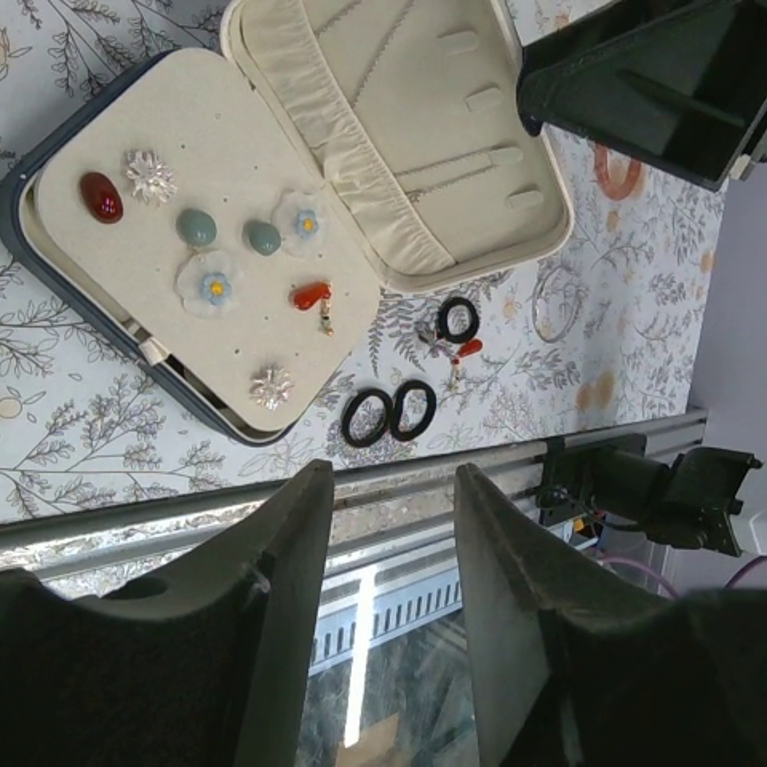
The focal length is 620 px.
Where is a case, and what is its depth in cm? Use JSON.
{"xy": [373, 107], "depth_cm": 26.9}
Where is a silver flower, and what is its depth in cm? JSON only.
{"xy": [149, 174], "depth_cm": 23.6}
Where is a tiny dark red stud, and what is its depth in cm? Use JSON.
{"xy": [103, 200], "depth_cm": 22.3}
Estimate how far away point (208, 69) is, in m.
0.244
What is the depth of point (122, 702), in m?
0.048
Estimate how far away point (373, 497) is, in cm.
41.2
